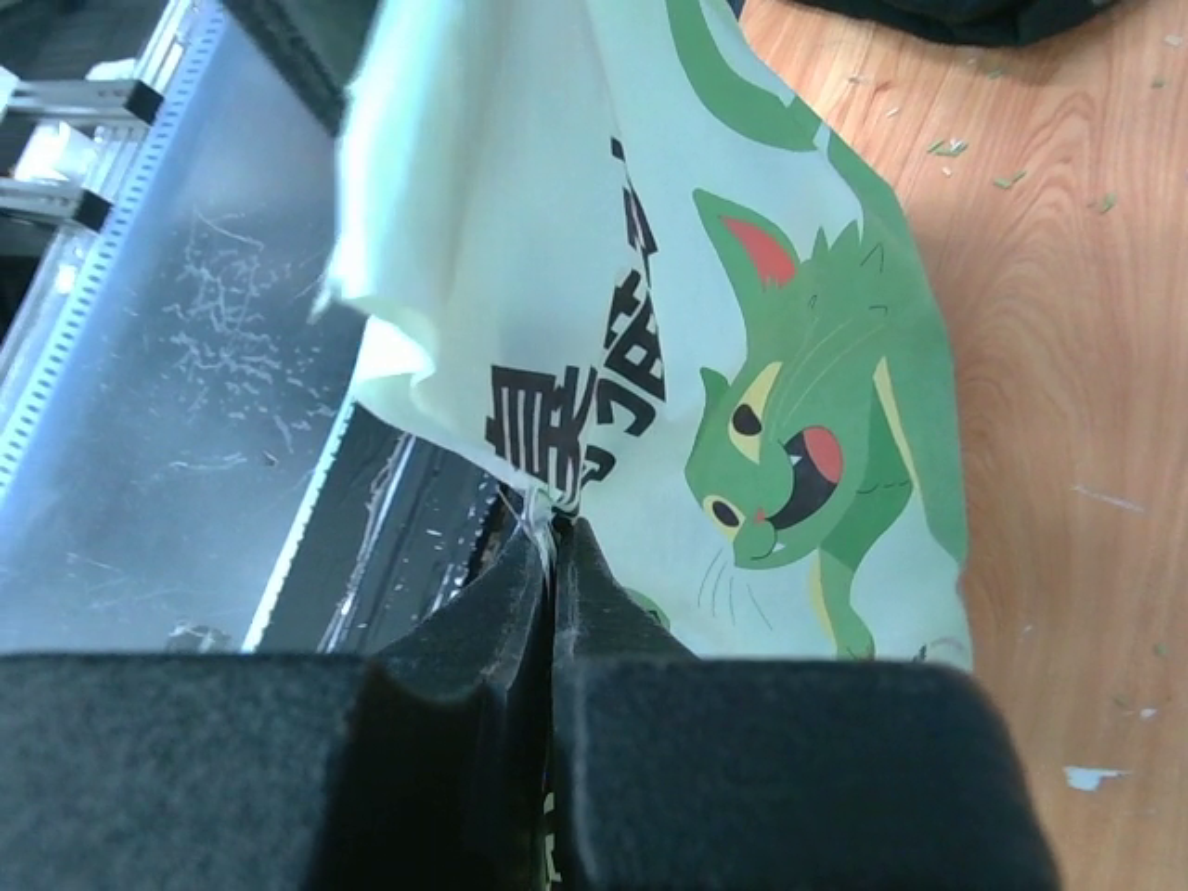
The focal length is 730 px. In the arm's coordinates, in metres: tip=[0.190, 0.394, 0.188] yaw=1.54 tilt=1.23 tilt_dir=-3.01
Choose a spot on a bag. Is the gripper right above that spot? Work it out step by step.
Bag: pixel (641, 288)
Spot straight below the gripper: (744, 613)
Error right in the image ≈ 0.027 m, ignoring height (the point only appears left of the landing spot because of the viewpoint)
Error up in the image ≈ 0.040 m
Image right, in the arm's axes = (cos(yaw), sin(yaw)) = (cos(1.54), sin(1.54)) = (0.031, 1.000)
Image up, in the arm's axes = (-sin(yaw), cos(yaw)) = (-1.000, 0.031)
Move = error right * image right + error up * image up = 0.027 * (0.031, 1.000) + 0.040 * (-1.000, 0.031) = (-0.039, 0.028) m
New position = tip + move = (0.190, 0.394) + (-0.039, 0.028) = (0.151, 0.422) m
Distance to move = sqrt((-0.039)^2 + 0.028^2) = 0.048 m
Lined up (within 0.02 m)? 0.048 >= 0.02, so no
